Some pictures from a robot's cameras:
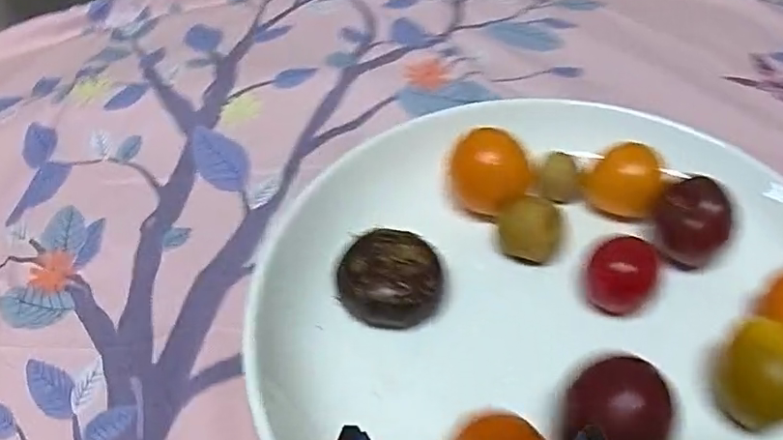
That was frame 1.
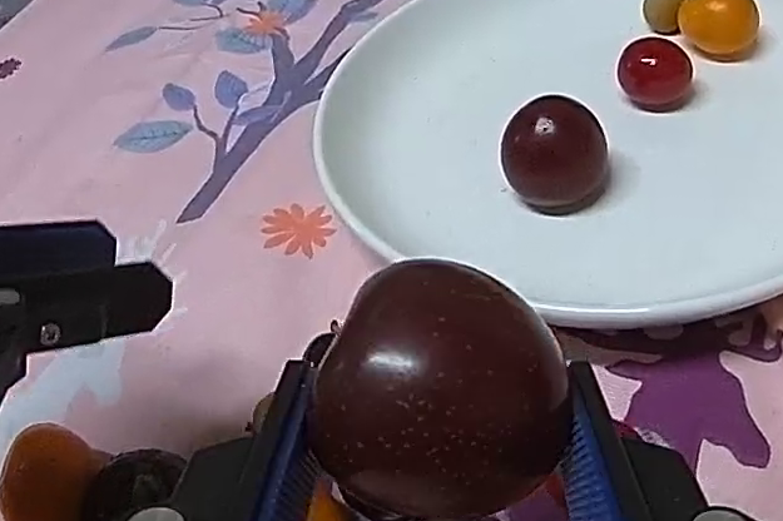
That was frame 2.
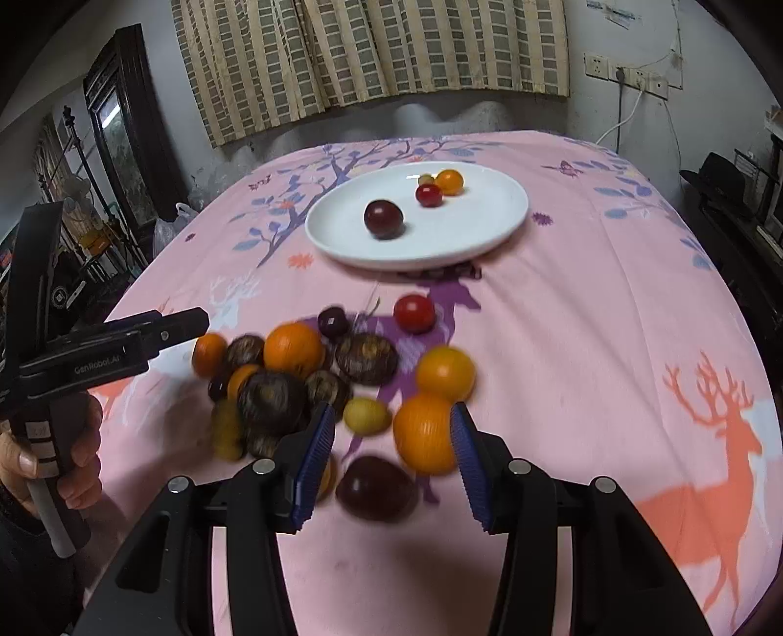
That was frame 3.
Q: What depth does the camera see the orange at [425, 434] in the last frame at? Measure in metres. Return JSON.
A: {"answer_m": 0.142}
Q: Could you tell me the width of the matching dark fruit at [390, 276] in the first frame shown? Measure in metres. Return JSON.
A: {"answer_m": 0.041}
